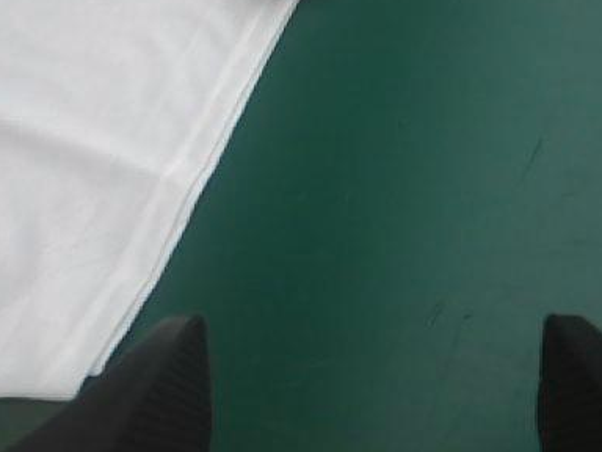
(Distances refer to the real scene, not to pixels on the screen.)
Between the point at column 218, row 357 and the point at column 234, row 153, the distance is 0.099 meters.
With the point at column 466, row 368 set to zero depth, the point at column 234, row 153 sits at 0.059 meters.
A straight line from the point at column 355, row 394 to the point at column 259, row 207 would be 0.098 meters long.
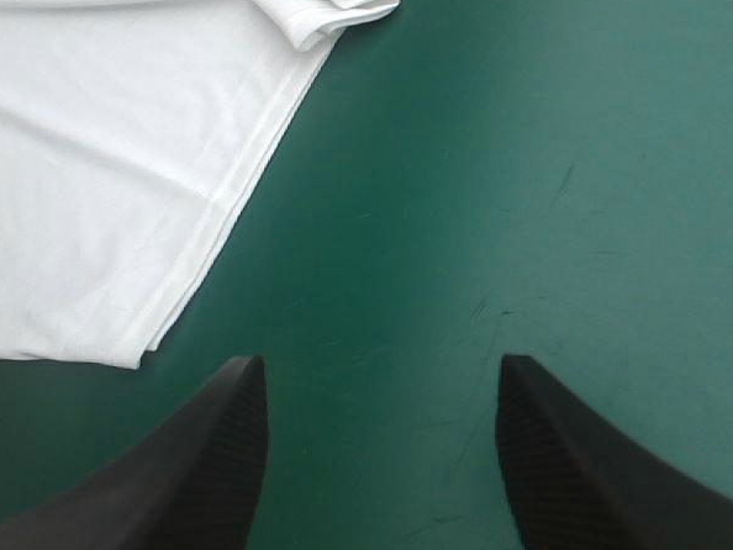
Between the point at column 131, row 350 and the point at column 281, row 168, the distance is 0.139 meters.
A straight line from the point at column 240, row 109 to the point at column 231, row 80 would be 0.023 meters long.
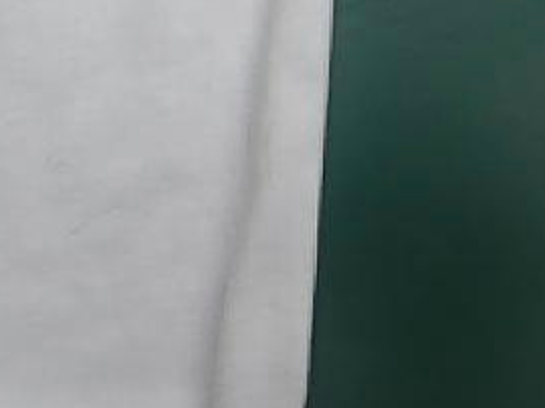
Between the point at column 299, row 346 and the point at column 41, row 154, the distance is 0.081 meters.
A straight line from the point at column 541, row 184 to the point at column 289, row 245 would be 0.062 meters long.
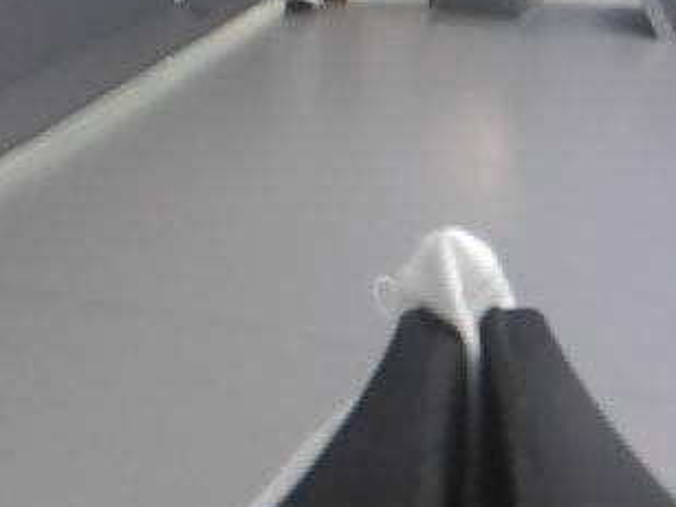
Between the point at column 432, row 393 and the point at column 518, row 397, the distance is 0.008 meters.
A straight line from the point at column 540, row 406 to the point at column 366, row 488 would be 0.018 meters long.
